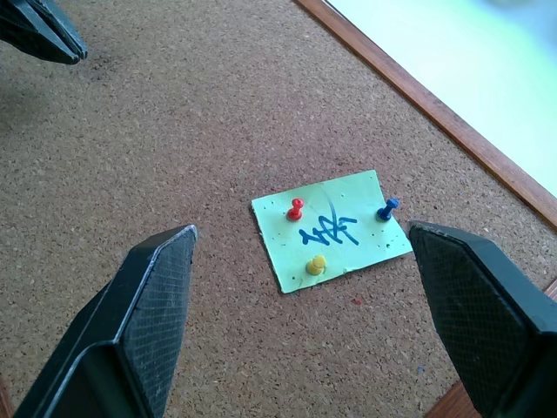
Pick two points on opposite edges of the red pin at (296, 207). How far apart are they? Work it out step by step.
True span ≈ 1.2 cm
Endpoints: (291, 220), (300, 199)
Span in the image = √((300 − 291)² + (220 − 199)²) = 23 px
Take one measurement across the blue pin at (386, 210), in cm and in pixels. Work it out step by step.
True span ≈ 1.4 cm
Endpoints: (380, 218), (397, 199)
Span in the image = √((397 − 380)² + (218 − 199)²) = 25 px
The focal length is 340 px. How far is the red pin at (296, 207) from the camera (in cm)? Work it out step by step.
Distance = focal length × true span / span in the image = 340 × 1.2 / 23 = 17.7 cm
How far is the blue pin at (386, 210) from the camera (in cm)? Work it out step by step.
Distance = focal length × true span / span in the image = 340 × 1.4 / 25 = 19.0 cm
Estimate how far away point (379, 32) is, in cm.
26.2
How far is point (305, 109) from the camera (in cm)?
22.3
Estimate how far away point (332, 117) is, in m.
0.22
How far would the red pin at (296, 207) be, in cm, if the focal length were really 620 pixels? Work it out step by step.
Distance = focal length × true span / span in the image = 620 × 1.2 / 23 = 32.3 cm
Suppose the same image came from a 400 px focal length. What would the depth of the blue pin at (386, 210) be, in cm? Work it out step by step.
Distance = focal length × true span / span in the image = 400 × 1.4 / 25 = 22.4 cm
